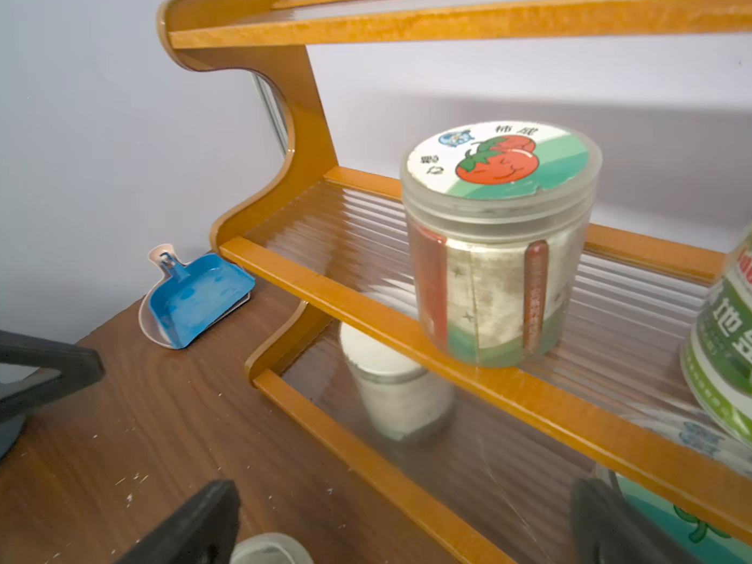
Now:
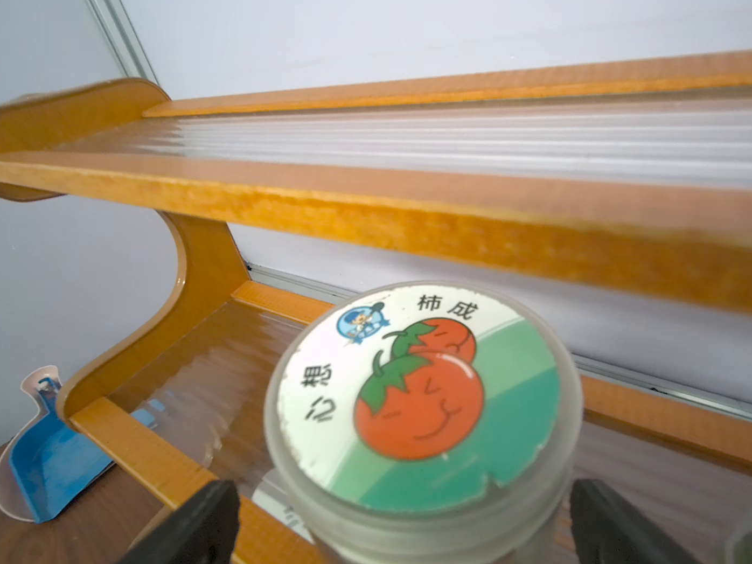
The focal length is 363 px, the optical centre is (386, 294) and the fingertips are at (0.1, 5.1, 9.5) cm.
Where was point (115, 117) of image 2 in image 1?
[255, 7]
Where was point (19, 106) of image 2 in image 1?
out of view
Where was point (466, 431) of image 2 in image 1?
[525, 174]
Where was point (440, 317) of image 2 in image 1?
[511, 134]
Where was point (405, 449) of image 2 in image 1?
[488, 181]
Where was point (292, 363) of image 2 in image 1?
[412, 155]
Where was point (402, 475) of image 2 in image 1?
[486, 189]
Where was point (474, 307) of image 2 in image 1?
[535, 129]
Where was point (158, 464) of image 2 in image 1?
[286, 273]
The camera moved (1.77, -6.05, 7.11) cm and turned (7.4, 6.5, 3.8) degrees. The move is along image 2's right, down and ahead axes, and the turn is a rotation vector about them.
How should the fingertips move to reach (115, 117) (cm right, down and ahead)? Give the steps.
Same point in image 1: (255, 7)
Lens distortion: small
Corrected for the turn = (255, 7) rotated by (-7.4, -6.5, -3.8) degrees = (203, 75)
Parallax in x = 203 - 115 = 88 px
Pixels from centre = 203 - 386 = -183 px
Depth = (focal length × move right - pixels from centre × move ahead) / parallax = (363 × 1.77 - (-183) × 7.11) / 88 = (642.51 - (-1301.13)) / 88 = 1943.64 / 88 = 22.1 cm
Right of the camera ≈ -16.7 cm
Down from the camera ≈ -10.1 cm
Offset = (right, down, depth) - fingertips = (-16.7, -10.1, 22.1) - (0.1, 5.1, 9.5) = (-16.8, -15.2, 12.6) cm
Would closing now pinch that exact spot? no
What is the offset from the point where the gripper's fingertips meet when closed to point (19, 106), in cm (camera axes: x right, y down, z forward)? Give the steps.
Same point in image 1: out of view, so can't triangulate
Depth by eye ≈ 17.7 cm
Right of the camera ≈ -18.1 cm
Down from the camera ≈ -8.6 cm
Offset = (right, down, depth) - fingertips = (-18.1, -8.6, 17.7) - (0.1, 5.1, 9.5) = (-18.2, -13.7, 8.2) cm
Would closing now pinch that exact spot? no
